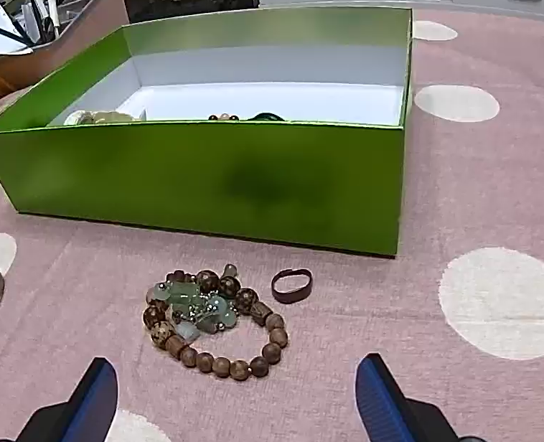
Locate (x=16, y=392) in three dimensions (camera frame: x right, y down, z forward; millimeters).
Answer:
(-126, 84, 180)

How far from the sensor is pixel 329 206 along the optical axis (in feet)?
0.681

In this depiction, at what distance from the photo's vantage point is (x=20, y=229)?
0.931ft

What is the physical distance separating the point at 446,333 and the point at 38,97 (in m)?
0.326

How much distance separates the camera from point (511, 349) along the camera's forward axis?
16.9cm

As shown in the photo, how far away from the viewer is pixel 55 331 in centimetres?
20.8

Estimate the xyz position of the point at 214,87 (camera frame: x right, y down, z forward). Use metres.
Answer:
(-0.053, -0.126, 0.403)

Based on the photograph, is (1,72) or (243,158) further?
(1,72)

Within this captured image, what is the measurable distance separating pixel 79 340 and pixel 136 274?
0.049 metres

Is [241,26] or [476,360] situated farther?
[241,26]

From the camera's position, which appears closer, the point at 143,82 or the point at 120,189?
the point at 120,189

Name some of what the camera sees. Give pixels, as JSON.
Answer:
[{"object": "wooden bead bracelet", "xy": [216, 322]}]

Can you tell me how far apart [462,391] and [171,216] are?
0.576 feet

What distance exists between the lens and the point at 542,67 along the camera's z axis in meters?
0.383

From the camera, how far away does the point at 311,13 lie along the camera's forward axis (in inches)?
13.29

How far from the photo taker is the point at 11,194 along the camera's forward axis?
28.5cm

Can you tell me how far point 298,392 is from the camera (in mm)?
171

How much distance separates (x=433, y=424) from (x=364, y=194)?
0.415ft
